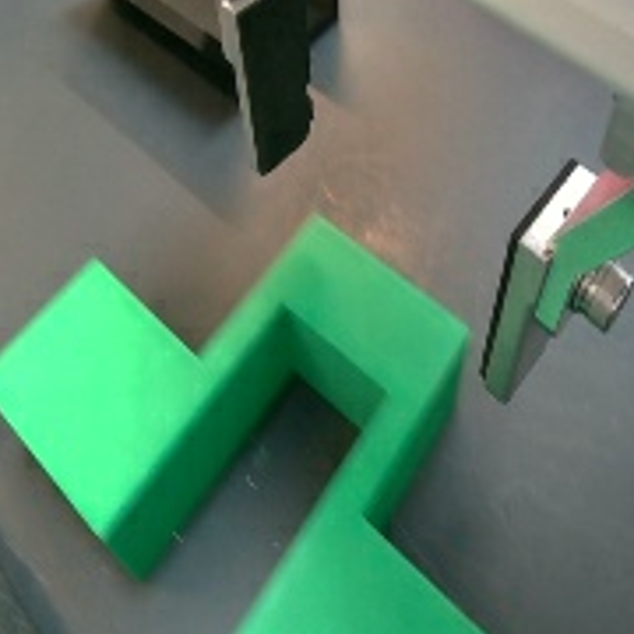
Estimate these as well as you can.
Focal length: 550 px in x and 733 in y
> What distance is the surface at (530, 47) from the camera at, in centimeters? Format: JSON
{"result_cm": 27.1}
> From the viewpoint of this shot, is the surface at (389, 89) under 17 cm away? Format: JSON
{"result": false}
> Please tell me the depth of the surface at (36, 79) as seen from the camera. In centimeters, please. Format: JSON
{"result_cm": 28.9}
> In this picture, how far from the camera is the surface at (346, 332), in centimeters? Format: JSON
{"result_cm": 16.7}
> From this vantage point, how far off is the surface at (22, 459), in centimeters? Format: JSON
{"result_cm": 19.1}
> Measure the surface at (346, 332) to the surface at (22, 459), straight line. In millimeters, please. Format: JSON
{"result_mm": 117}
